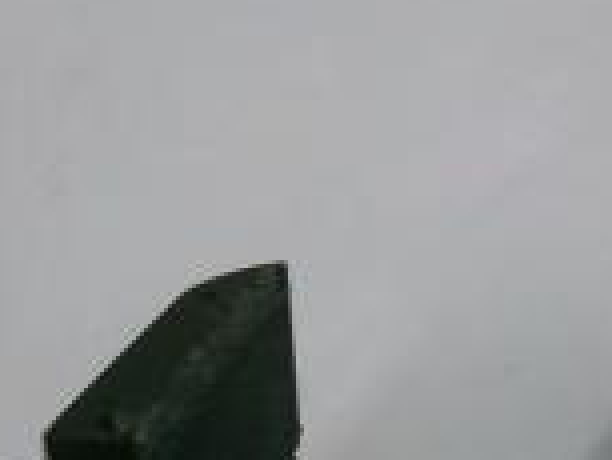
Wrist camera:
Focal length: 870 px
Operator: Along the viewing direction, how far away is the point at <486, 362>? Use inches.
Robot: About 10.2 inches
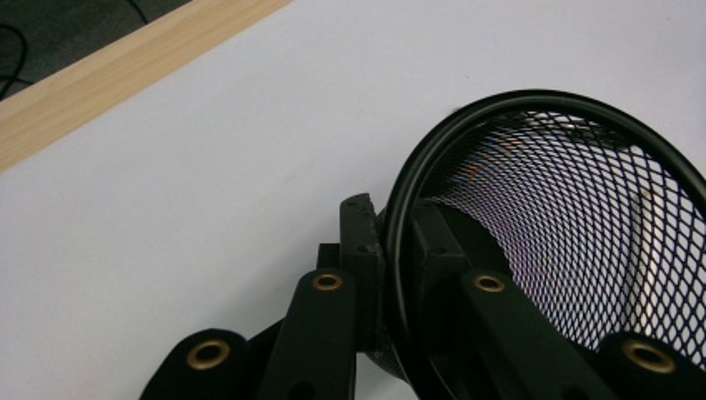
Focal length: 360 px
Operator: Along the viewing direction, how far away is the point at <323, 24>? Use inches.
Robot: About 13.1 inches
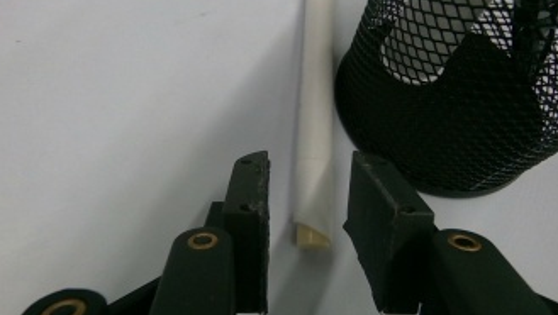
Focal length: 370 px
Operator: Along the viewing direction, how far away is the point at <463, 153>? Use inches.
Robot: About 4.5 inches
